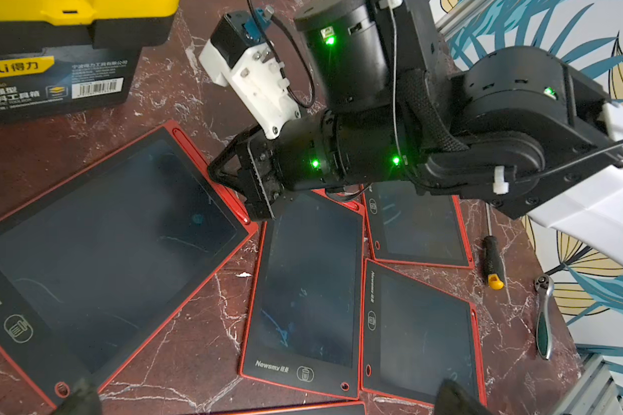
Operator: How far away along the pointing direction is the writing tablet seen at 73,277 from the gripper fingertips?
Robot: About 0.152 m, forward only.
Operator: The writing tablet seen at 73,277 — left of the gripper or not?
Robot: yes
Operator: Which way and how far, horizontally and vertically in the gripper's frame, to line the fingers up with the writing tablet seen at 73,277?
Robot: The gripper should go 0.154 m to the left and 0.082 m down.
